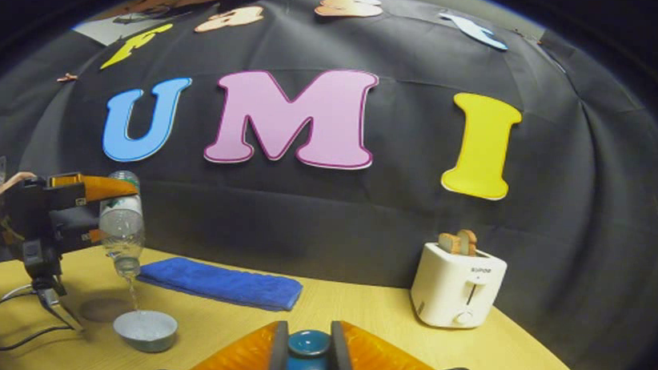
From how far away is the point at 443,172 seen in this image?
0.50 m

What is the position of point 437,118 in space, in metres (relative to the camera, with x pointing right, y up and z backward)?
(0.248, 0.191, -0.494)

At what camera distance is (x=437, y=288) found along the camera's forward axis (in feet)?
1.11

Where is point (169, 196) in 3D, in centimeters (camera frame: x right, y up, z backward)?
(-42.4, -0.8, -54.9)

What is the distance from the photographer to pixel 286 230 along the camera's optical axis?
1.749 feet

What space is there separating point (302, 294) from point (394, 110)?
0.49m

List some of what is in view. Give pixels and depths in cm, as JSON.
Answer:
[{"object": "teacup", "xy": [145, 330], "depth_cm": 17.1}, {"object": "lid", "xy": [308, 361], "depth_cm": 9.1}]

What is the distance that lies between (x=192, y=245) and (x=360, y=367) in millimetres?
622

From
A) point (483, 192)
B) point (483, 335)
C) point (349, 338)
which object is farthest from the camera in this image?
point (483, 192)

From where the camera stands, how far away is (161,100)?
20.62 inches

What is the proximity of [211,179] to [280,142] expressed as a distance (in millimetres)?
195

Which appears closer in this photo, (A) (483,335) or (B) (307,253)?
(A) (483,335)

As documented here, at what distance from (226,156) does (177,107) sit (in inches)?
9.88

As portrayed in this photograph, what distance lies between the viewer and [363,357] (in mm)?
80

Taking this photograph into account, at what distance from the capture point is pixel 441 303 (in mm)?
323

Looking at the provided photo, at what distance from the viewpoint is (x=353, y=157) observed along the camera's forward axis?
0.51 meters

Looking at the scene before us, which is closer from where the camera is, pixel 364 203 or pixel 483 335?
pixel 483 335

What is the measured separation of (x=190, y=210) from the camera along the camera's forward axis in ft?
1.79
